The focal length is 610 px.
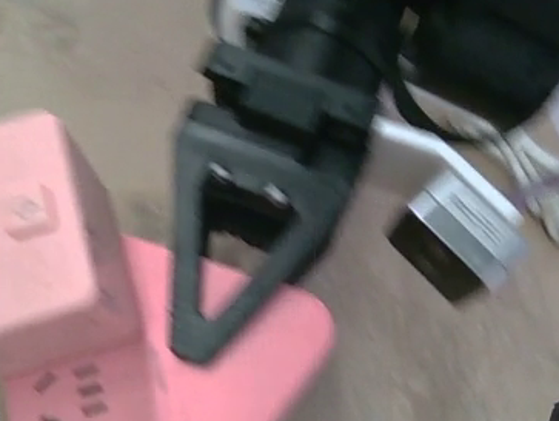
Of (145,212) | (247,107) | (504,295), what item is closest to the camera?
(247,107)

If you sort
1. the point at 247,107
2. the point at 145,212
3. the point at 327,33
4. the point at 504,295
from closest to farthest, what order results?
1. the point at 247,107
2. the point at 327,33
3. the point at 145,212
4. the point at 504,295

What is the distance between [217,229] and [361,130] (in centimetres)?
7.5

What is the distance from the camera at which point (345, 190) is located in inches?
8.02

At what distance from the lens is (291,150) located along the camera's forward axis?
20.5cm

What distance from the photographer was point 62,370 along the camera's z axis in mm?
201

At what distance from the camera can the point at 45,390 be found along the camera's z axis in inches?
7.83

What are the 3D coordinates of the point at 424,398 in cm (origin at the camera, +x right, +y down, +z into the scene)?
(8.1, 10.6, 33.9)

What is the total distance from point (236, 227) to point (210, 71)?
0.066 metres

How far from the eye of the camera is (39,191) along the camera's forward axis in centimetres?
16.1

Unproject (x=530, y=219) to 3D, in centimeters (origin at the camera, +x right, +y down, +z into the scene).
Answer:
(20.7, 0.8, 50.1)

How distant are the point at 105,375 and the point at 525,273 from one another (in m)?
0.353

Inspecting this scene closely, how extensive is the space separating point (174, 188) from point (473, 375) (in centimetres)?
24.9

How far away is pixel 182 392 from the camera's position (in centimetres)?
20.0

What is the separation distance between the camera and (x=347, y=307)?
34.5 centimetres

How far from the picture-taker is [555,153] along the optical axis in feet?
1.938

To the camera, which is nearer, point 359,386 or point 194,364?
point 194,364

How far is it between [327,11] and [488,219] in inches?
3.99

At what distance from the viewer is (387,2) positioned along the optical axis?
0.245 m

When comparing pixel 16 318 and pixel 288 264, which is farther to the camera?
pixel 288 264

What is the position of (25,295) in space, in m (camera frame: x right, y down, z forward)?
(-0.065, 0.022, 0.152)

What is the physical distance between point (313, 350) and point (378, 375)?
13.5 cm

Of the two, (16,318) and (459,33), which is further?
(459,33)
